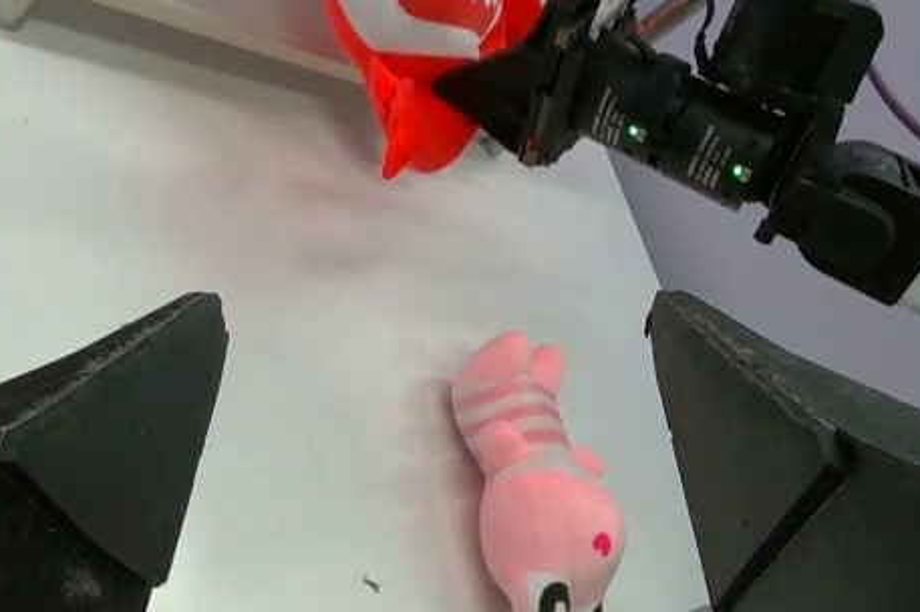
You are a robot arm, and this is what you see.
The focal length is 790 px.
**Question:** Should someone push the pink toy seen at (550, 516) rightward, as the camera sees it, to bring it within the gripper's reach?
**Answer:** no

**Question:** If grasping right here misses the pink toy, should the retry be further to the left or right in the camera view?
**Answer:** right

